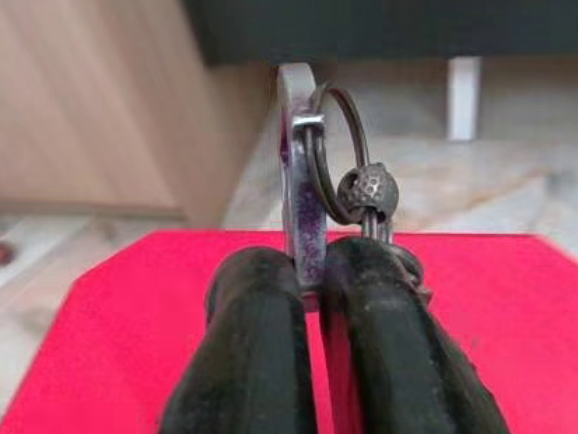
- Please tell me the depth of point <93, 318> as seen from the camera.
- 263 millimetres
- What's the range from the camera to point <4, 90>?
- 735 millimetres
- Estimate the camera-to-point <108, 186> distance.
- 830 millimetres
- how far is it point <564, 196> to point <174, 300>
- 711 millimetres
